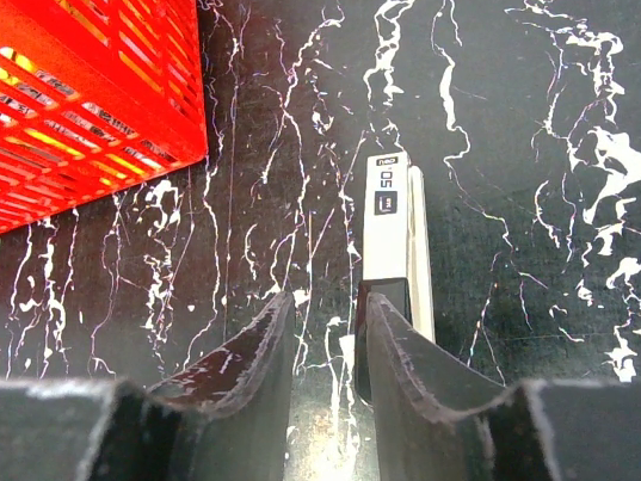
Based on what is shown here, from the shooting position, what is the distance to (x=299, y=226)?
32.0cm

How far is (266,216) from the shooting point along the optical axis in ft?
1.085

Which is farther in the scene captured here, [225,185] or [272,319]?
[225,185]

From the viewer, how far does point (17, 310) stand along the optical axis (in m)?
0.396

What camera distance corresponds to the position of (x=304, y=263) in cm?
31.0

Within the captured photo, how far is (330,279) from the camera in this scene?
0.300 meters

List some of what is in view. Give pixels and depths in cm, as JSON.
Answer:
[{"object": "red basket", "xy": [59, 87], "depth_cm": 25.1}]

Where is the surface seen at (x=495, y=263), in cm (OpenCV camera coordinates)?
(10.1, 1.3, 26.5)

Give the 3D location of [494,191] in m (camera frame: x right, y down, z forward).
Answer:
(0.105, -0.029, 0.277)

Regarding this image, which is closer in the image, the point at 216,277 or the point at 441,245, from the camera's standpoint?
the point at 441,245

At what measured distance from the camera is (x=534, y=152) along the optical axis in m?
0.275

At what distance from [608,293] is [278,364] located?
212 mm

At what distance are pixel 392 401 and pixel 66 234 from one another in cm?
39.0

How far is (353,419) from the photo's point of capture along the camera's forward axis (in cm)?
27.0

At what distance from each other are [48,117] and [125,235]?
124 mm

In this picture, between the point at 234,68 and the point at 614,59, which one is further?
the point at 234,68

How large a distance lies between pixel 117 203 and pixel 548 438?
1.319 ft

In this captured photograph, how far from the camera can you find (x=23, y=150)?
29.7cm
